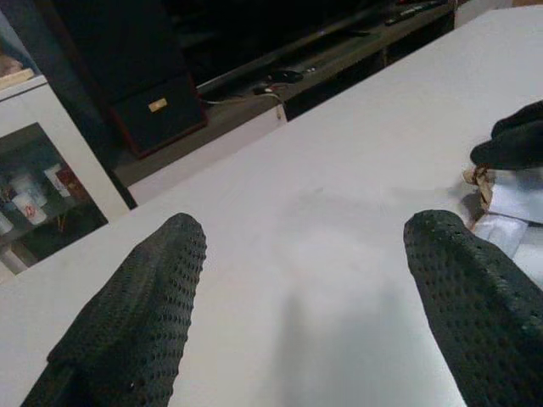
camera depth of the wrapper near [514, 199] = 26.6 centimeters.
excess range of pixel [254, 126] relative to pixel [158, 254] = 97.2 centimeters.
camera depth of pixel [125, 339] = 5.8 centimeters.
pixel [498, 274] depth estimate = 6.6 centimeters.
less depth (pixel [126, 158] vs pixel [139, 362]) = Pixel [139, 362].
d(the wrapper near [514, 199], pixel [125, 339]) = 29.9 centimeters.
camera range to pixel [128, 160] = 94.3 centimeters.
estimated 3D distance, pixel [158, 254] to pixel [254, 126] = 100.2 centimeters.
